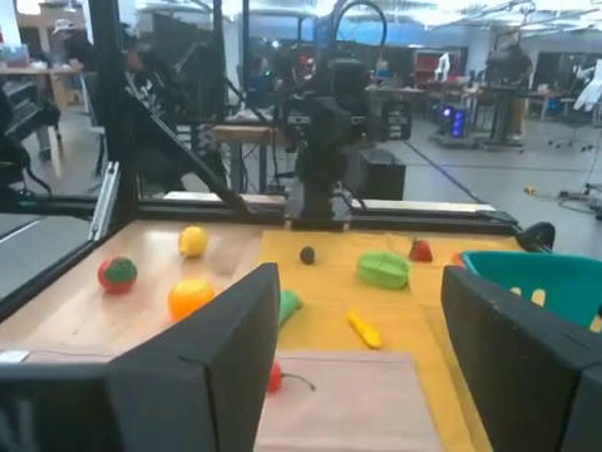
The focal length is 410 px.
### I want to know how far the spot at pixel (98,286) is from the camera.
Approx. 53.6 cm

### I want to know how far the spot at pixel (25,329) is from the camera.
Approx. 45.0 cm

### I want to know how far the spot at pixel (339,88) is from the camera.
Approx. 59.9 cm

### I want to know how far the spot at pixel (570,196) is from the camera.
Approx. 361.4 cm

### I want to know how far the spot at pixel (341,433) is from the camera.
Approx. 32.9 cm

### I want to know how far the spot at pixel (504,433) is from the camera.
Approx. 7.7 cm

